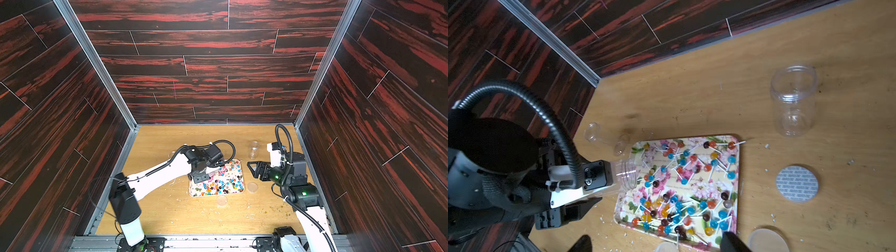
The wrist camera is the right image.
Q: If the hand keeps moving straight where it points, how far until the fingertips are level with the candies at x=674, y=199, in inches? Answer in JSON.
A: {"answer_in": 9.0}
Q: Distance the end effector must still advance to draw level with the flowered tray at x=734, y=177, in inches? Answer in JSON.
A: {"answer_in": 8.4}
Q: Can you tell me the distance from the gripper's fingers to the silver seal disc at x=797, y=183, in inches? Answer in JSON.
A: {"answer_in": 11.5}
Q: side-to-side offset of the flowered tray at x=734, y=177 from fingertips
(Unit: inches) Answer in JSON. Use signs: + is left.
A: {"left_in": -6.1}
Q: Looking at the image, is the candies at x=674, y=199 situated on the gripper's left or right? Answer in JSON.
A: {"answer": "right"}
